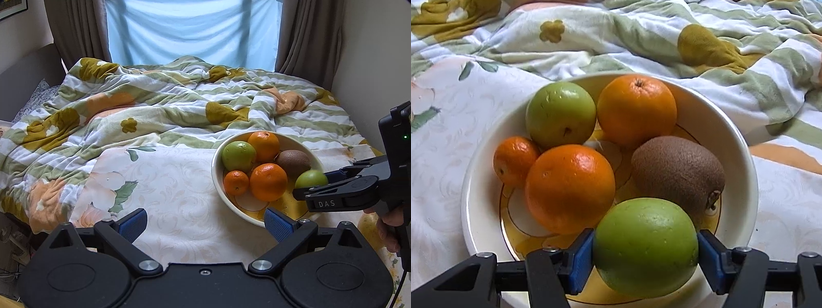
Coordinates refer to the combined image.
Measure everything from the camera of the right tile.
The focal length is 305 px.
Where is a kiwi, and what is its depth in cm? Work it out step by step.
Pixel: (677, 172)
Endpoints: (634, 152), (719, 198)
Size in pixels = sqrt((719 - 634)**2 + (198 - 152)**2) = 97 px
Actual size ~ 6.0 cm
Depth = focal length * actual size / size in pixels = 305 * 6.0 / 97 = 18.9 cm
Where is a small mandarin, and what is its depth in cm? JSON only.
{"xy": [514, 162], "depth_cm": 18.9}
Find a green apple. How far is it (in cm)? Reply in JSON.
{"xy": [561, 115], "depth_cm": 19.6}
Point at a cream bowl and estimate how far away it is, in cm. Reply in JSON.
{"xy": [747, 174], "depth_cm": 18.3}
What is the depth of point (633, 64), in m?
0.590
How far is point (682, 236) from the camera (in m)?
0.117
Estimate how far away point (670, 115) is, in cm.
20.7
